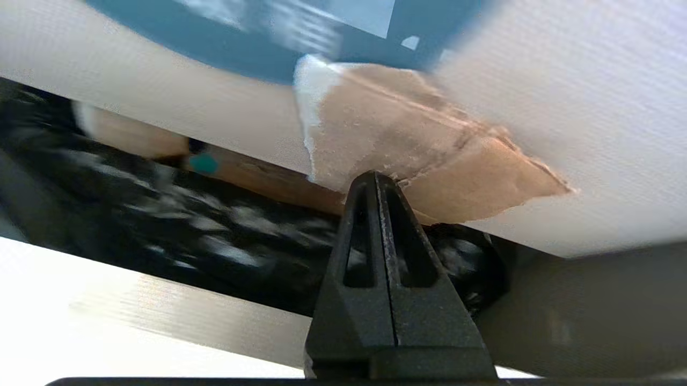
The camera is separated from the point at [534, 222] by 0.16 m.
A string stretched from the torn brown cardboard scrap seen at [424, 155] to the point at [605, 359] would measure 0.14 m.
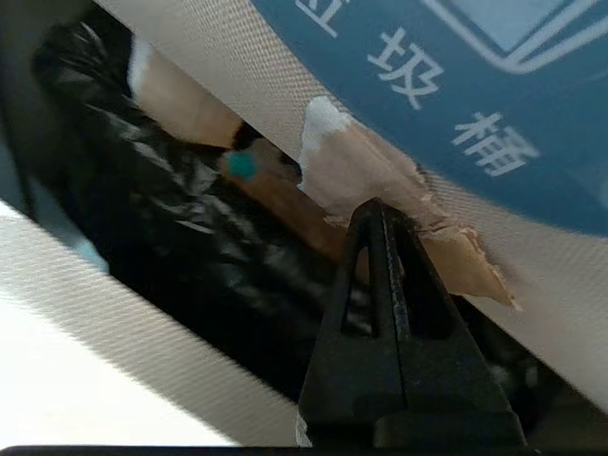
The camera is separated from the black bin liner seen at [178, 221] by 0.21 m.
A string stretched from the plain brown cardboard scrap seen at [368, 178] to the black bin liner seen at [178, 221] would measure 0.11 m.
